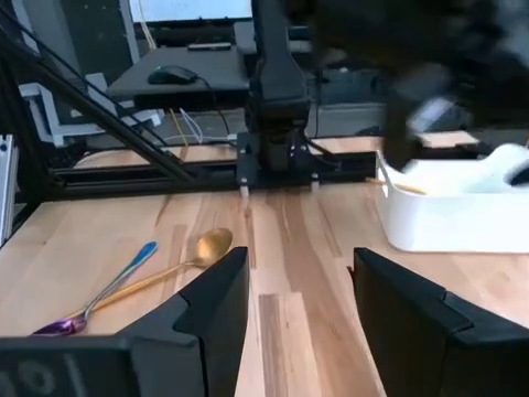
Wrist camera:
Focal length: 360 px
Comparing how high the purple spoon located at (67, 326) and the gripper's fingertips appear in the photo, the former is lower.
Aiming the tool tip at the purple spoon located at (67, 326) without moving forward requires 193 millimeters to the left and 163 millimeters down.
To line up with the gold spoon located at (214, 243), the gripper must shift left.
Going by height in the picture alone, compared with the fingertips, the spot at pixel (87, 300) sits lower.
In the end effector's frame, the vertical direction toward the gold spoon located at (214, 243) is down.
